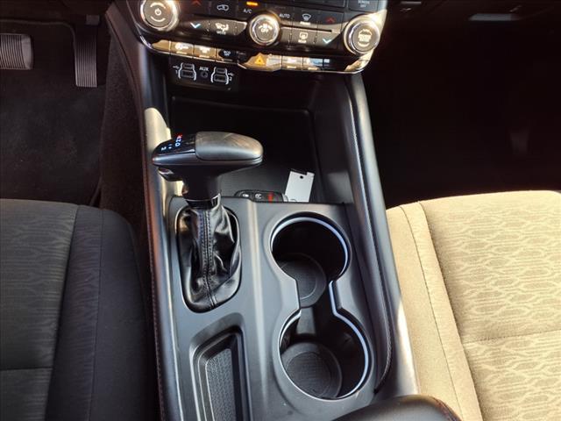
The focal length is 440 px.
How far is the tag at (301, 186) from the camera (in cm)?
54.1
